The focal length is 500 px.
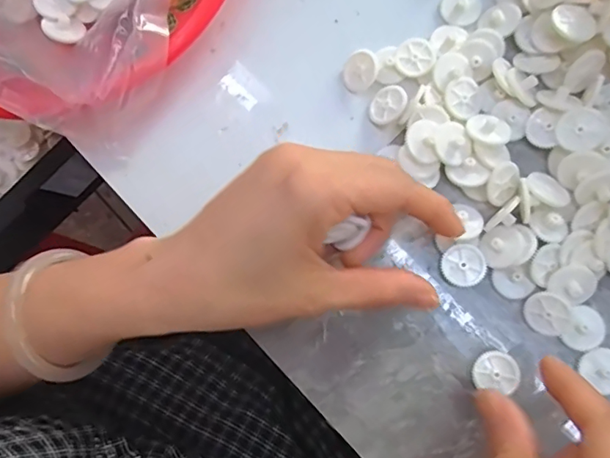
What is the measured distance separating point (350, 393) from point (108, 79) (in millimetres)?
207

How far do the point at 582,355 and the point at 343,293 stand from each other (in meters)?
0.124

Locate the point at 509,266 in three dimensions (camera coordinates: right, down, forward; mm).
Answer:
(100, 18, 243)

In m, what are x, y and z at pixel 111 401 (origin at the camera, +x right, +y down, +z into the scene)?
(-0.136, 0.121, 0.351)

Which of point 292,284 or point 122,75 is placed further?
point 122,75

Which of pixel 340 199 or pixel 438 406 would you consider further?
pixel 438 406

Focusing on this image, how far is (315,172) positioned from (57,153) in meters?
0.295

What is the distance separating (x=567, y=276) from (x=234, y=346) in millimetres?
249

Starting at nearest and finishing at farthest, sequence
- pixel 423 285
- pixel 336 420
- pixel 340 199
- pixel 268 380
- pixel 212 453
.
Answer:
pixel 340 199 < pixel 423 285 < pixel 336 420 < pixel 212 453 < pixel 268 380

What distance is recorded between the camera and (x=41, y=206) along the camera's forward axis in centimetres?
44.9

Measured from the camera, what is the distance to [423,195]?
0.697ft

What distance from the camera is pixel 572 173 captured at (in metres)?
0.240

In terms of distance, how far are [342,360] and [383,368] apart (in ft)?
0.070

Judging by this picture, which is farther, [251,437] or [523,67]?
[251,437]

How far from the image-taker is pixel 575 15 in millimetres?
243

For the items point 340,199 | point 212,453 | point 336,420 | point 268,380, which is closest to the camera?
point 340,199

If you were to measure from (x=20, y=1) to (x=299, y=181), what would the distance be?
223 mm

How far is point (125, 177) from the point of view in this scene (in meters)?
0.299

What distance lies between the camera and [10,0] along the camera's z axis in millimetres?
294

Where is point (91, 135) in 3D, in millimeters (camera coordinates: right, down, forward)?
(-120, -53, 280)

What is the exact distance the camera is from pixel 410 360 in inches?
9.99

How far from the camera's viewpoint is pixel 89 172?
45.9 cm

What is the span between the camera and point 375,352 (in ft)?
0.840
